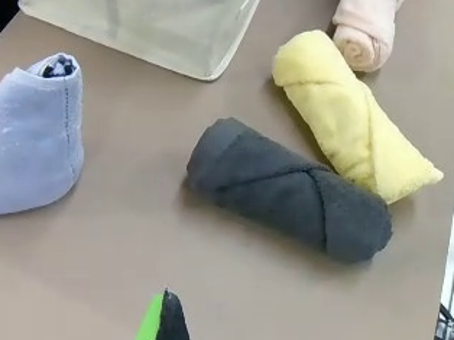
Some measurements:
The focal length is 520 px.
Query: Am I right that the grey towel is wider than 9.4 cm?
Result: Nope.
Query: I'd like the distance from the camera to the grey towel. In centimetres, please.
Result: About 48.3 cm.
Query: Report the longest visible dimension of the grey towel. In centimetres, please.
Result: About 20.7 cm.
